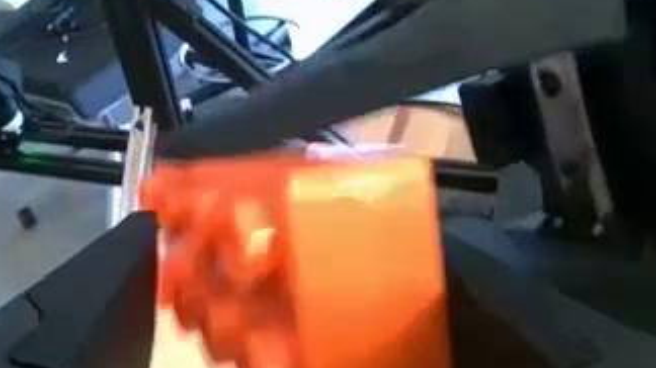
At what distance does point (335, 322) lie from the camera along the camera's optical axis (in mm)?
78

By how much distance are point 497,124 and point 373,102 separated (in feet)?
0.189

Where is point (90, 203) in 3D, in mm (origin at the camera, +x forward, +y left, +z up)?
(1940, 728, -62)

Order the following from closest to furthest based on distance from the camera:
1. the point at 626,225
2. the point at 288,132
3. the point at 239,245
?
the point at 239,245
the point at 288,132
the point at 626,225

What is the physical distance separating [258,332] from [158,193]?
3.4cm

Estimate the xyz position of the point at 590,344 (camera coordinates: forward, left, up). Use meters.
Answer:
(0.071, -0.025, -0.015)

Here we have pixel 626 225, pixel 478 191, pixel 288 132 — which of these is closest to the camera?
pixel 288 132

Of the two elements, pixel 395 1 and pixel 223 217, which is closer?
pixel 223 217

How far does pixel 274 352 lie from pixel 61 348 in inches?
1.08

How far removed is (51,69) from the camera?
1403 millimetres

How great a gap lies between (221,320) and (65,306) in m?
0.024

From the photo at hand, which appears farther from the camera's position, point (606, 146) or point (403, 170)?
point (606, 146)

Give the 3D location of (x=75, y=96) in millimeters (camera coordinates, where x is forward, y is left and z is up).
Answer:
(1380, 557, 192)

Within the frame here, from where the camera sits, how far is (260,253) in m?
0.077

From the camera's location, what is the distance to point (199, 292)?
0.090 meters

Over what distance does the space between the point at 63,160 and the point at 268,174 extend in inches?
26.72

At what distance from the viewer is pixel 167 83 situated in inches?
22.51

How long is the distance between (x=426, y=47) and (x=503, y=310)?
0.178ft

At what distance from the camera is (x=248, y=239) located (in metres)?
0.077

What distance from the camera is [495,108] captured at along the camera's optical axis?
0.163 meters

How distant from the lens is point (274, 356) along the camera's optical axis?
0.263 feet

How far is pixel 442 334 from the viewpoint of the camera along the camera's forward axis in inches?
3.42
